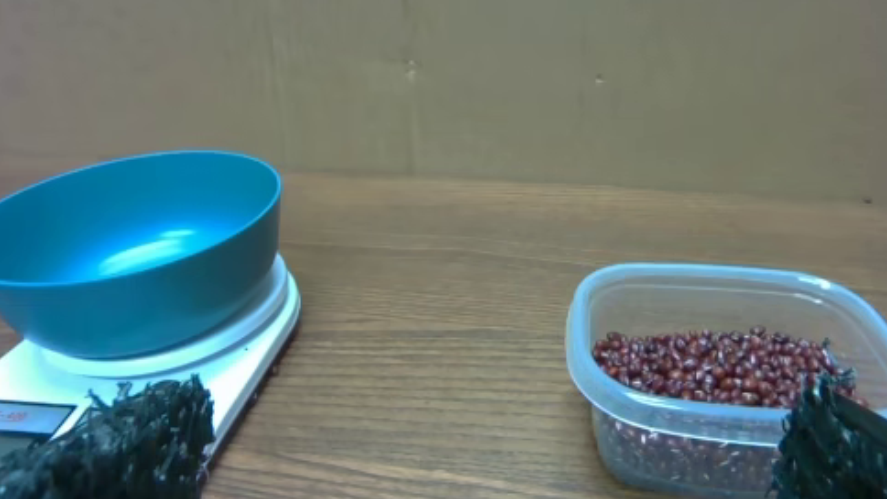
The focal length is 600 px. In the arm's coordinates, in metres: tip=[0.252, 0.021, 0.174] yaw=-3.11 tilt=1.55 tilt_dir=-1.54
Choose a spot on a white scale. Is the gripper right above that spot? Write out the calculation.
White scale: pixel (24, 400)
Where the gripper would land: below the image
Error right in the image ≈ -0.255 m
Error up in the image ≈ 0.166 m
Image right, in the arm's axes = (cos(yaw), sin(yaw)) = (cos(-3.11), sin(-3.11)) = (-1.000, -0.032)
Image up, in the arm's axes = (-sin(yaw), cos(yaw)) = (0.032, -1.000)
Move = error right * image right + error up * image up = -0.255 * (-1.000, -0.032) + 0.166 * (0.032, -1.000) = (0.260, -0.158) m
Goal = tip + move = (0.252, 0.021) + (0.260, -0.158) = (0.512, -0.137) m
Distance to move = sqrt(0.260^2 + (-0.158)^2) = 0.304 m
Lined up (within 0.02 m)? 0.304 >= 0.02, so no
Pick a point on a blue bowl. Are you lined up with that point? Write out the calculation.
Blue bowl: pixel (118, 255)
Where the gripper would land: below the image
Error right in the image ≈ -0.261 m
Error up in the image ≈ 0.274 m
Image right, in the arm's axes = (cos(yaw), sin(yaw)) = (cos(-3.11), sin(-3.11)) = (-1.000, -0.032)
Image up, in the arm's axes = (-sin(yaw), cos(yaw)) = (0.032, -1.000)
Move = error right * image right + error up * image up = -0.261 * (-1.000, -0.032) + 0.274 * (0.032, -1.000) = (0.270, -0.266) m
Goal = tip + move = (0.252, 0.021) + (0.270, -0.266) = (0.522, -0.245) m
Distance to move = sqrt(0.270^2 + (-0.266)^2) = 0.379 m
Lined up (within 0.02 m)? 0.379 >= 0.02, so no
